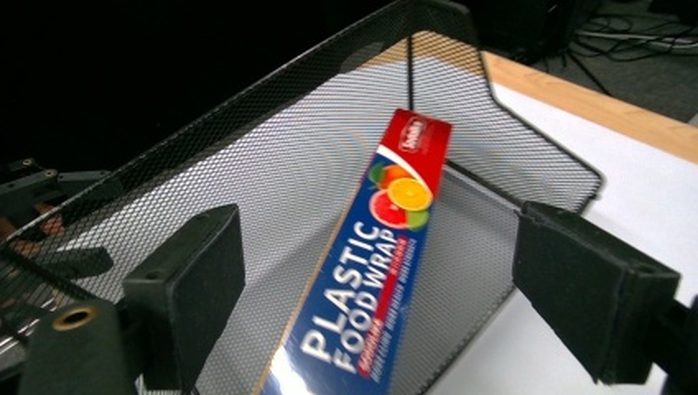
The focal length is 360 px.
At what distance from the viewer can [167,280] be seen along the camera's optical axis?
62 mm

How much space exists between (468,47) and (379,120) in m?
0.11

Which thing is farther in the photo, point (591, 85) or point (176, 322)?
point (591, 85)

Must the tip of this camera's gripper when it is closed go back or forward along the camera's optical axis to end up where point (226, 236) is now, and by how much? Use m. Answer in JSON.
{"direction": "back", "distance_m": 0.028}

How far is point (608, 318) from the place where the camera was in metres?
0.07

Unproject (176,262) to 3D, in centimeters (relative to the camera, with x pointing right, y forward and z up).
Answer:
(-3.3, 6.8, -1.2)

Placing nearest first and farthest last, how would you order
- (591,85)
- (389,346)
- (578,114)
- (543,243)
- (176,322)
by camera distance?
(176,322) < (543,243) < (389,346) < (578,114) < (591,85)

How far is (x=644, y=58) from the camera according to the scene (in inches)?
55.68

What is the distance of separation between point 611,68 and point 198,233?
1.78m

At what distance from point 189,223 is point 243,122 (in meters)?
0.16

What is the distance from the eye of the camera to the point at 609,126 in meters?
0.39

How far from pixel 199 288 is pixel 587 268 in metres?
0.08

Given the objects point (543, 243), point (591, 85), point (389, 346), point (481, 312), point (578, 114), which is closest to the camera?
point (543, 243)

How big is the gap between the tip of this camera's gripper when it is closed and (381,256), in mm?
93

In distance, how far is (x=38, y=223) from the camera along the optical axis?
17.6 cm

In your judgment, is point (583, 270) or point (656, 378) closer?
point (583, 270)

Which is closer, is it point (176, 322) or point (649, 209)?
point (176, 322)

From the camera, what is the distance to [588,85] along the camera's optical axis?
136.2 cm

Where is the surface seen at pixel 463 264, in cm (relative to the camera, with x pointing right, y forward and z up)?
(9.3, 29.0, -5.4)

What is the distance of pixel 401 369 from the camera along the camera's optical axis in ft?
0.80

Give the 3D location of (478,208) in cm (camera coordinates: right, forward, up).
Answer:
(11.7, 32.3, -1.0)

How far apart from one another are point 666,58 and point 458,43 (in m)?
1.69

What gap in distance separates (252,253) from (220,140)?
0.14 metres

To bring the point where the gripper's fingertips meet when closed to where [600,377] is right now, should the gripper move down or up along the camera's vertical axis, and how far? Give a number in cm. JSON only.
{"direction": "down", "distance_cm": 3.0}

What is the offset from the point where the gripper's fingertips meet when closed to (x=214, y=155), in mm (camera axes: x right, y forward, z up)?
(-97, 123, 34)

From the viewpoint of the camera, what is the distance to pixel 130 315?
0.208 feet

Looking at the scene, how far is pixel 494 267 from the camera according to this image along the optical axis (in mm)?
286
